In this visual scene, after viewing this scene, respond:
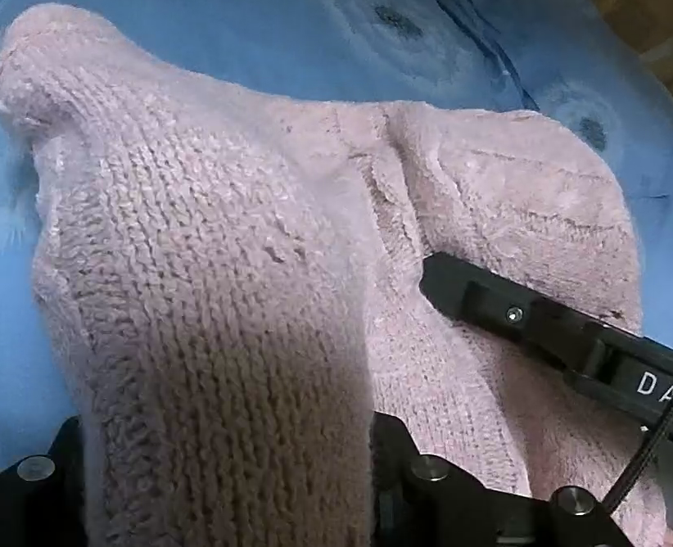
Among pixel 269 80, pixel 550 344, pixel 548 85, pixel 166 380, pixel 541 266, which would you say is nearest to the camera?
pixel 166 380

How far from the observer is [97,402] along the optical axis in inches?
2.71

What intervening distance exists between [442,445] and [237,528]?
0.293 feet

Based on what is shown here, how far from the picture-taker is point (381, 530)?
0.08m

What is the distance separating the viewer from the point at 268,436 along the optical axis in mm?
70

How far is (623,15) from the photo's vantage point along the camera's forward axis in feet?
2.33

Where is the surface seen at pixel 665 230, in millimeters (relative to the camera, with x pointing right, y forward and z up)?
(441, 561, 47)

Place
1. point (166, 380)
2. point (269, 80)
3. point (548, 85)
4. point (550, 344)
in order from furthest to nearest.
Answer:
point (548, 85) > point (269, 80) > point (550, 344) > point (166, 380)

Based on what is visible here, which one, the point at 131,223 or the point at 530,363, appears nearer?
the point at 131,223

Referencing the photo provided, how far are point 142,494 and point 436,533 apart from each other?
0.144 ft

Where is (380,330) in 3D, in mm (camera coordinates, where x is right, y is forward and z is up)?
(13, 151, -17)

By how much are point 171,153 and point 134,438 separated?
0.164ft

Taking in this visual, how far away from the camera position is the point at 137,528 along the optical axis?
0.06 meters

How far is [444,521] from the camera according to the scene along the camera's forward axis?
0.229 ft

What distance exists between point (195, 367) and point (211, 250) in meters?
0.02

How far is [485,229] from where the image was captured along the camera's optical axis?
0.18 meters

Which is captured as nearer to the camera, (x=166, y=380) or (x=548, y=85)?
(x=166, y=380)

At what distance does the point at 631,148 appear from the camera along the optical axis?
0.49 metres

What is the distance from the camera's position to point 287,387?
7.4cm

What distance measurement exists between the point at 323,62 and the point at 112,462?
322 mm

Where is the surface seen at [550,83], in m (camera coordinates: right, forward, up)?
(0.236, 0.474, 0.193)

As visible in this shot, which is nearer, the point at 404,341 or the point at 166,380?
the point at 166,380

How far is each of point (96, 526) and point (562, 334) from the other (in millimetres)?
134
